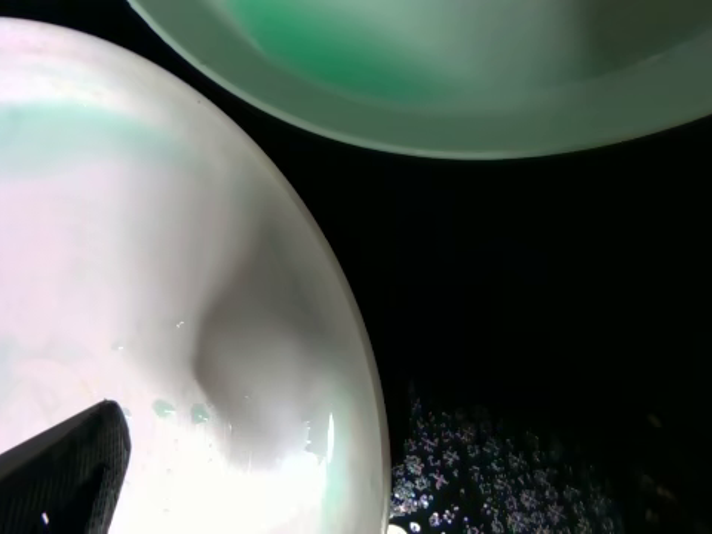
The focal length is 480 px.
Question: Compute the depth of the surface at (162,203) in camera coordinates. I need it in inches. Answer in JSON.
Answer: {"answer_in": 4.4}

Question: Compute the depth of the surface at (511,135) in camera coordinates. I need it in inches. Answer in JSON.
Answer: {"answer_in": 3.3}

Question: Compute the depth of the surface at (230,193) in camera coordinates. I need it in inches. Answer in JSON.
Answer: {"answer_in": 4.3}

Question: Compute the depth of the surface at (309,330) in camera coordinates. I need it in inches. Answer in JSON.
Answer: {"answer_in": 4.3}

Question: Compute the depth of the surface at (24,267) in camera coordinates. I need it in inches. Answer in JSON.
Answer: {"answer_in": 4.8}

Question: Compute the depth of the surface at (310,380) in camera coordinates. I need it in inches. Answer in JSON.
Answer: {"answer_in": 4.3}

